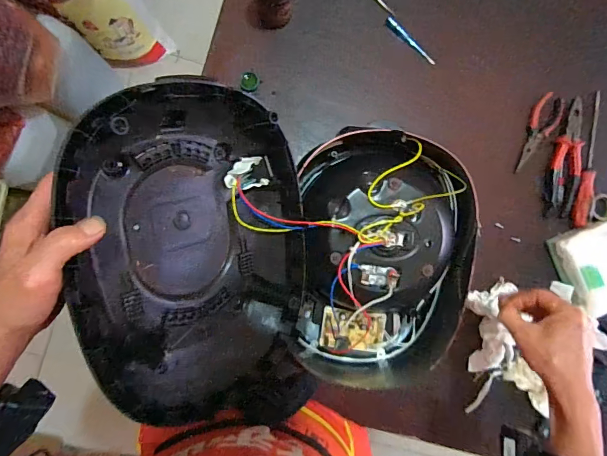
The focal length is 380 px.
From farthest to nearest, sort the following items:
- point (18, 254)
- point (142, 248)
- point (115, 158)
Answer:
point (142, 248)
point (115, 158)
point (18, 254)

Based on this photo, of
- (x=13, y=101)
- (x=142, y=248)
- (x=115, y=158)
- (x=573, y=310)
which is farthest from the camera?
(x=13, y=101)

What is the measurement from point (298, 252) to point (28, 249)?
11.71 inches

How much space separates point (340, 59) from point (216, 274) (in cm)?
47.2

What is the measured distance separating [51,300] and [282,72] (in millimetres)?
539

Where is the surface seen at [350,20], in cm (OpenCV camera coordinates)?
(8.5, -37.7, 68.4)

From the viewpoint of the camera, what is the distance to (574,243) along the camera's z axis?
63.6 cm

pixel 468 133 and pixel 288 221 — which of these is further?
pixel 468 133

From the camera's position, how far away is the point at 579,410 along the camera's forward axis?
39.5cm

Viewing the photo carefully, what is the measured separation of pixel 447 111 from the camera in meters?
0.700

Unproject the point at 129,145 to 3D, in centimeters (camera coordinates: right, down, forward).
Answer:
(-16.4, -7.7, 35.5)

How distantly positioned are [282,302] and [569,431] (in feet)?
1.114

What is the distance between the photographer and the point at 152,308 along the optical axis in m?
0.402

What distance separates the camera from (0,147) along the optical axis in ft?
2.986

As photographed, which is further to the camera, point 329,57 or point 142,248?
point 329,57

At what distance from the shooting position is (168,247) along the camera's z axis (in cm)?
41.2

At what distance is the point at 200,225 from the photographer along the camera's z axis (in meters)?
0.437

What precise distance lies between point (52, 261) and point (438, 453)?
4.903 feet

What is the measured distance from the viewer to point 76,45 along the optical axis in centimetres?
111.5

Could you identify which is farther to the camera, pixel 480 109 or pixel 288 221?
pixel 480 109

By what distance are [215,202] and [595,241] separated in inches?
24.25

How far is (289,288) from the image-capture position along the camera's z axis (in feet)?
1.636

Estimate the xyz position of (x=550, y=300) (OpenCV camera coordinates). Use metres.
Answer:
(0.296, 0.086, 0.451)
